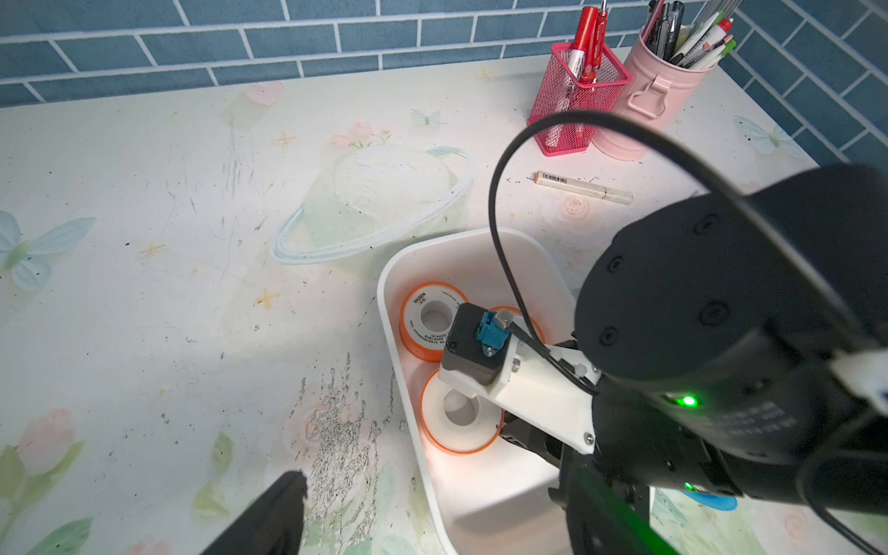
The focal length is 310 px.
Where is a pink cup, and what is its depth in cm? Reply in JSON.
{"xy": [652, 99], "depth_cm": 37.3}
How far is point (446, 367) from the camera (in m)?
0.179
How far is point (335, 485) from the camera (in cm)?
26.0
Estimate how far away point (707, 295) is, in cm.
7.8
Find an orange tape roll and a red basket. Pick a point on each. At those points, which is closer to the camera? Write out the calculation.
Orange tape roll: at (433, 301), depth ≈ 30.5 cm
Red basket: at (562, 93), depth ≈ 38.9 cm
Comparison: 30.5 < 38.9
Answer: orange tape roll
